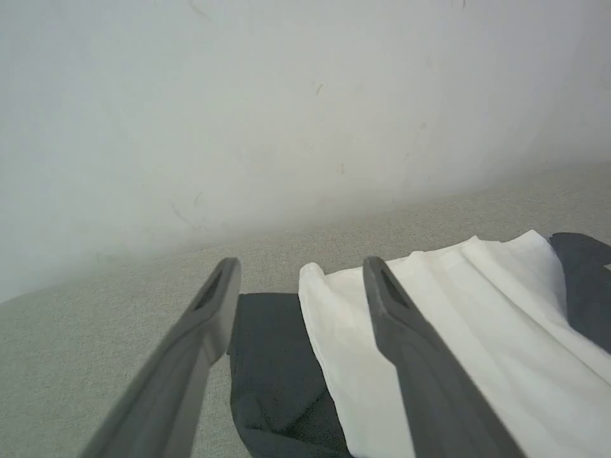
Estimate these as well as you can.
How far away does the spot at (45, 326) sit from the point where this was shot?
About 337 millimeters.

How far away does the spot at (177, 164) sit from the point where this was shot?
About 442 millimeters.

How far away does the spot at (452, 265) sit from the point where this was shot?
About 330 millimeters.

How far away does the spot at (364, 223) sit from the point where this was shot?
About 399 millimeters.

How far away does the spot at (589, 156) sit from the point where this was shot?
About 539 millimeters.

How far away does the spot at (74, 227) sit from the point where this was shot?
About 495 millimeters.

